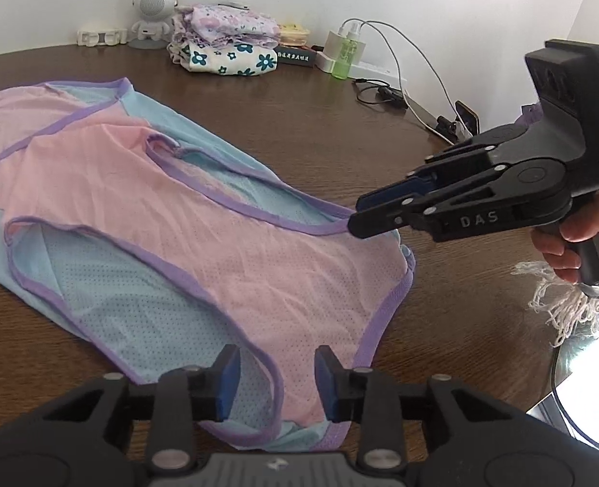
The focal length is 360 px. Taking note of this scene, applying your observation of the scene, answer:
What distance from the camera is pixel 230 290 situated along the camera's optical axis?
21.9cm

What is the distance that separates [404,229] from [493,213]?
168 mm

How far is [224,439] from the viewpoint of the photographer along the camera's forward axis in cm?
15.3

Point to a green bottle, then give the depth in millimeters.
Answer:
(345, 59), 671 millimeters

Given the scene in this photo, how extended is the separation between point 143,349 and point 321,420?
10.3cm

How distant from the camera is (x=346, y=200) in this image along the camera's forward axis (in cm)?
34.2

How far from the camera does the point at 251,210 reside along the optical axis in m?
0.28

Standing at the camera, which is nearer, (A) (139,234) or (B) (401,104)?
(A) (139,234)

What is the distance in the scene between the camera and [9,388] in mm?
131

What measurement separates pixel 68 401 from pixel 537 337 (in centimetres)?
36.3

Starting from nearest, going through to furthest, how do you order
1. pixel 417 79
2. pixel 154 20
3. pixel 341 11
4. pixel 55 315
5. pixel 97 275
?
pixel 55 315 → pixel 97 275 → pixel 154 20 → pixel 341 11 → pixel 417 79

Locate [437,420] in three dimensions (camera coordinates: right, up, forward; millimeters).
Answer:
(35, -43, 77)

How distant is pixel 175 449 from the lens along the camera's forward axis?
2.27 inches

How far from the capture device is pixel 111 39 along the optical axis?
0.55 metres

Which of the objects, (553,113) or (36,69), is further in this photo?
(36,69)

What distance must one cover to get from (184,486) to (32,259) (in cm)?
20.9

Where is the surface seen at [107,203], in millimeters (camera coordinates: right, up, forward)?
(-143, 32, 242)

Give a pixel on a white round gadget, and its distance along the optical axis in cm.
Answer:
[154, 10], 52.2 cm

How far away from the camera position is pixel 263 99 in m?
0.48
